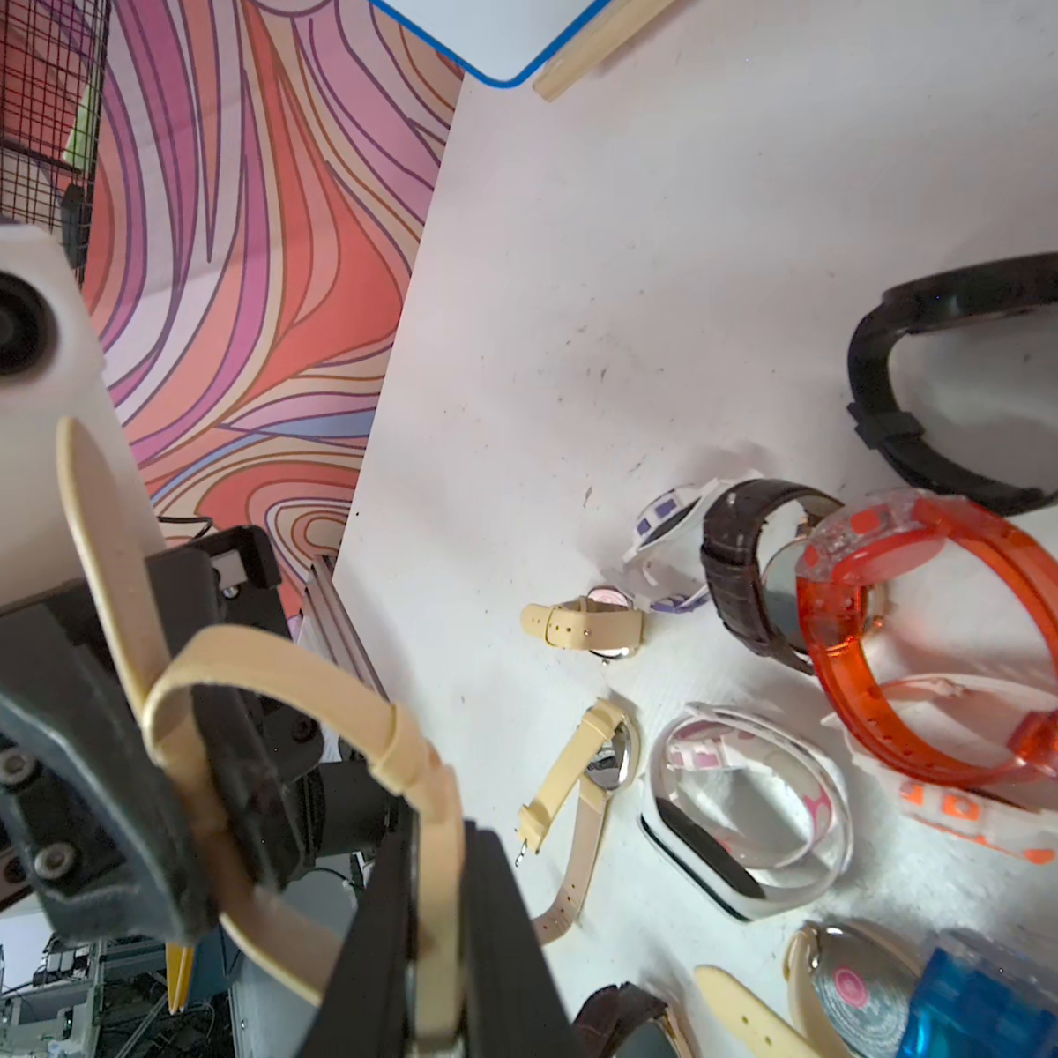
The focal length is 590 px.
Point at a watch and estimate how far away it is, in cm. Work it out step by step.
Pixel: (1004, 288)
Edges: (979, 265), (1028, 510)
Size in the image = sqrt((1028 - 979)^2 + (510 - 265)^2) = 250 px
Actual size: about 6.4 cm
Depth = focal length * actual size / size in the image = 590 * 6.4 / 250 = 15.1 cm
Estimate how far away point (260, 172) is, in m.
0.54
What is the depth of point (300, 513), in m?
0.69
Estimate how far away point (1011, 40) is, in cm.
18.9
